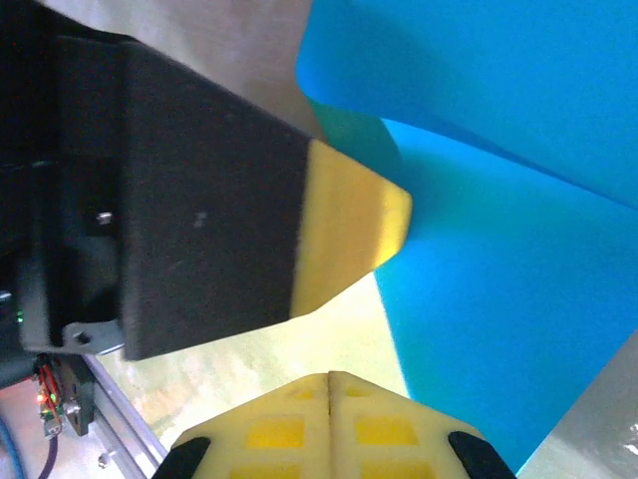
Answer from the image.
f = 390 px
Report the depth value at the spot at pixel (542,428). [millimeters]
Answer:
91 mm
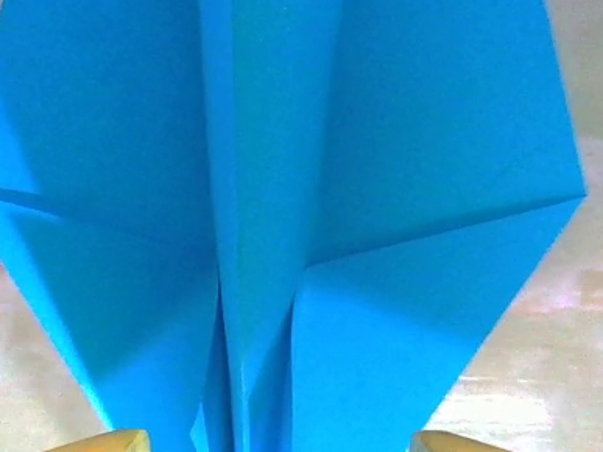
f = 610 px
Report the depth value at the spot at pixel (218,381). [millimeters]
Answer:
110 mm
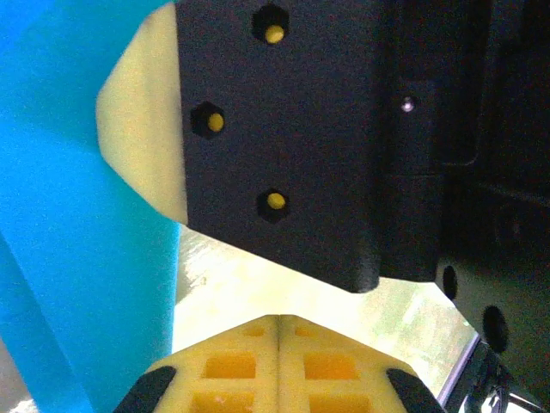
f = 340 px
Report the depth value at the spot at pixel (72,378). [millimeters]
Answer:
87 mm
